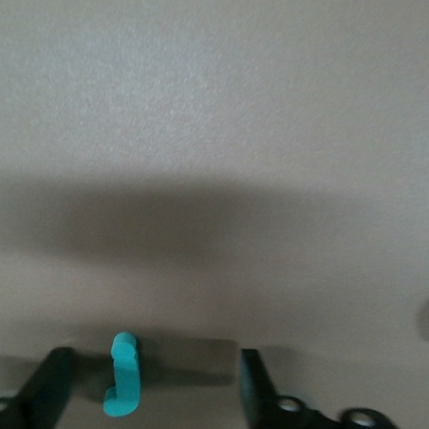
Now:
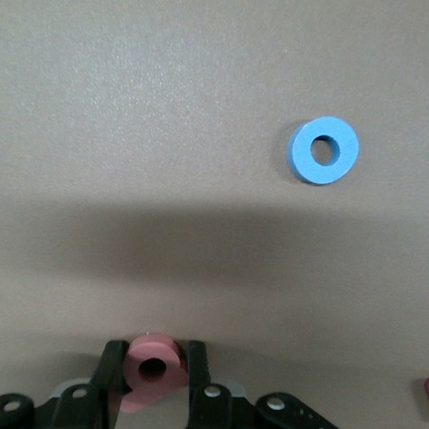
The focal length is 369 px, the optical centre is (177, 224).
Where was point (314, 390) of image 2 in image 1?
out of view
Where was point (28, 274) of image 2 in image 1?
[185, 418]
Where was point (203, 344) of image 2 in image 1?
on the gripper
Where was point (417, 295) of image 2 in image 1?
out of view
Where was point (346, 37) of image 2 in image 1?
out of view
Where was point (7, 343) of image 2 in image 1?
out of view
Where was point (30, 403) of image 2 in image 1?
on the gripper
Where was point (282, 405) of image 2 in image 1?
on the gripper
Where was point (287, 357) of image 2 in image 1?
out of view
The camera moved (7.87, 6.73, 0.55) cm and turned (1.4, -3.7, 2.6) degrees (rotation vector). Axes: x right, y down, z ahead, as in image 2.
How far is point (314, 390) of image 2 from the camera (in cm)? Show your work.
Same point in image 1: out of view, so can't triangulate
Estimated depth: about 16.1 cm
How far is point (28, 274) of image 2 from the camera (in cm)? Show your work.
Same point in image 1: (185, 418)
Lens distortion: small
With the camera's turn undone = (185, 418) rotated by (-1.4, 3.7, -2.6) degrees = (218, 429)
Disparity in x = 218 - 28 = 190 px
Pixels from centre = 218 - 177 = 41 px
Depth = (focal length * move right - pixels from centre * move ahead) / disparity = (369 * 7.87 - 41 * 0.55) / 190 = (2904.03 - 22.55) / 190 = 2881.48 / 190 = 15.2 cm
